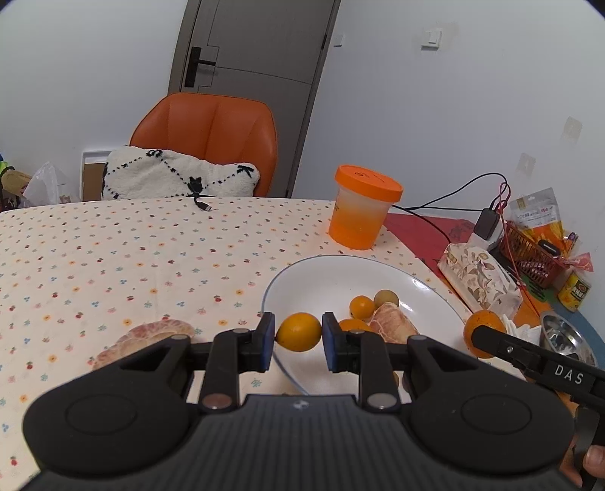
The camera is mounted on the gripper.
[INFO] the spot at (362, 151) range from camera (centimeters): 124.5
[INFO] the spot at (291, 309) range from camera (centimeters): 24.5
[INFO] the spot at (247, 33) range from camera (centimeters): 117.2
[INFO] the spot at (389, 111) range from camera (centimeters): 105.8
[INFO] the spot at (503, 271) range from camera (centimeters): 33.1
